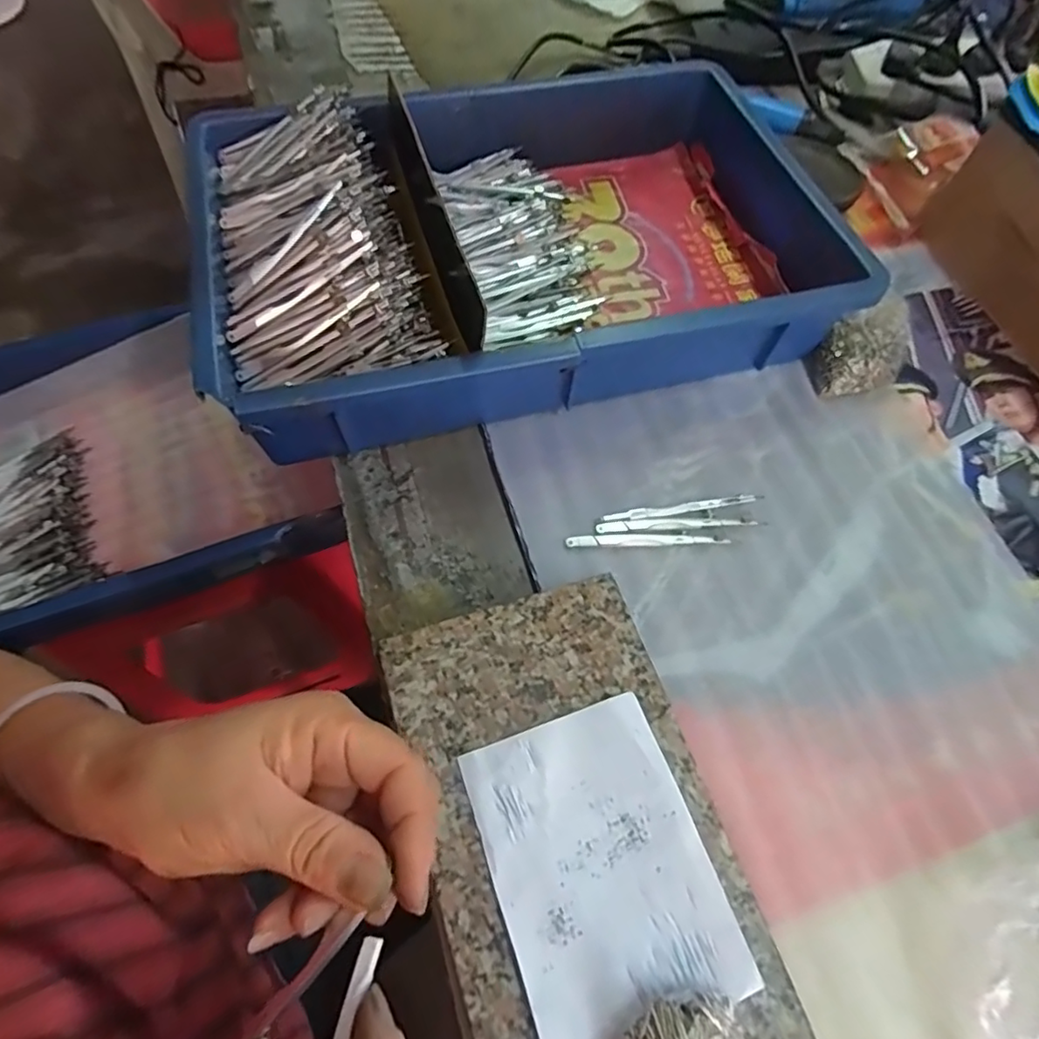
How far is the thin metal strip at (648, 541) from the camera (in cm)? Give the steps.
Opposite edges: (564, 541), (729, 539)
Physical size ≈ 10.3 cm
Size in the image = √((729 - 564)² + (541 - 539)²) = 165 px
Focal length ≈ 580 px
Depth = focal length × physical size / size in the image = 580 × 10.3 / 165 = 36.2 cm
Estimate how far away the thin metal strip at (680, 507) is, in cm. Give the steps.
Opposite edges: (599, 519), (761, 497)
Physical size ≈ 10.5 cm
Size in the image = √((761 - 599)² + (519 - 497)²) = 163 px
Depth = focal length × physical size / size in the image = 580 × 10.5 / 163 = 37.4 cm
